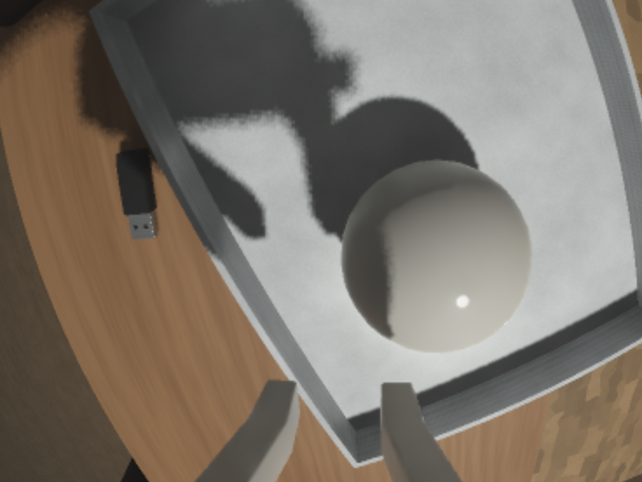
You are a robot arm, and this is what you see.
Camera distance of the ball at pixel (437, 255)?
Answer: 4.2 in.
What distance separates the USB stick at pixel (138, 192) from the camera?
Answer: 6.4 in.
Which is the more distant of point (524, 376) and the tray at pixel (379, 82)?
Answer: Point (524, 376).
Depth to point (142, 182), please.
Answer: 6.3 in.
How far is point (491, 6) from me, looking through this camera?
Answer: 5.3 in.
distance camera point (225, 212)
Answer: 6.7 in.
